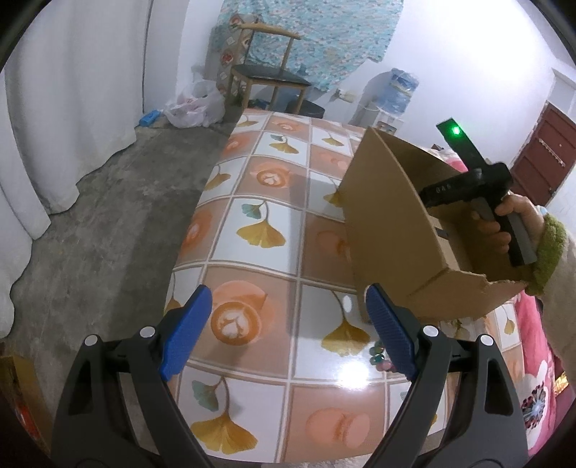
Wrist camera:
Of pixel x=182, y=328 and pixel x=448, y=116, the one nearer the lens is pixel x=182, y=328.
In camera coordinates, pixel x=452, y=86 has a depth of 51.9 inches.
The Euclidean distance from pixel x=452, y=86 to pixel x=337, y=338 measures 92.7 inches.
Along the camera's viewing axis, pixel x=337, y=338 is 7.3 inches out.
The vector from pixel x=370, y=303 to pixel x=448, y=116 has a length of 94.3 inches.
